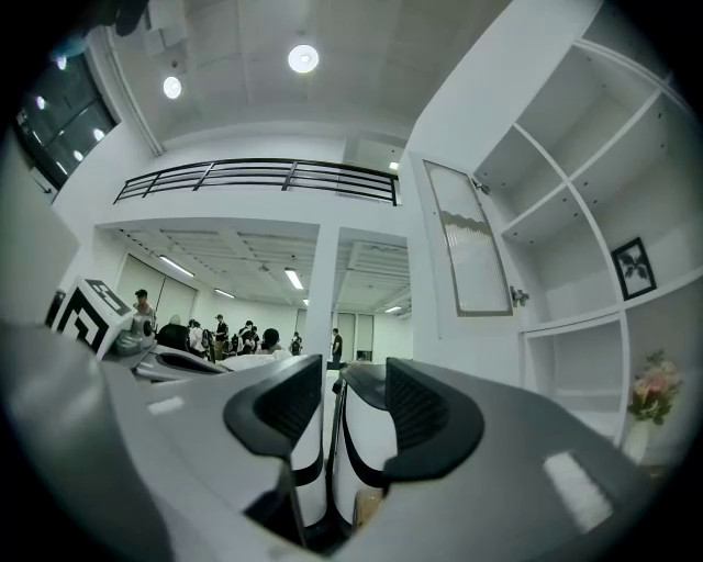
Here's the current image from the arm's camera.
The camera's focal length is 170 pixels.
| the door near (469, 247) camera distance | 1.3 ft |
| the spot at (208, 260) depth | 9.8 ft |
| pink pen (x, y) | no pink pen in this image |
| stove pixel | stove not found |
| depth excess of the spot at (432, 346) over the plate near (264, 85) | no plate visible |
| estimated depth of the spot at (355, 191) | 7.0 ft |
